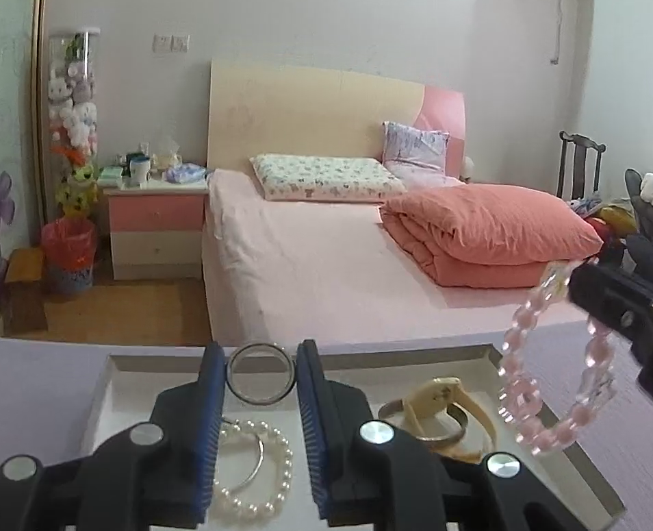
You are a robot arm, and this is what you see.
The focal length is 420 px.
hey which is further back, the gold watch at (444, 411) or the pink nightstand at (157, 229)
the pink nightstand
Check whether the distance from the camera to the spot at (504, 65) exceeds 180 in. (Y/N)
N
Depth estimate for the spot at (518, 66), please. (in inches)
~94.6 in
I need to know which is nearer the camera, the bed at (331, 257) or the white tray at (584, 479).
the white tray
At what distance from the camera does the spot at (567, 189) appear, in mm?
~2419 mm
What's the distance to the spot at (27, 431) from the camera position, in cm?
~21.8 cm
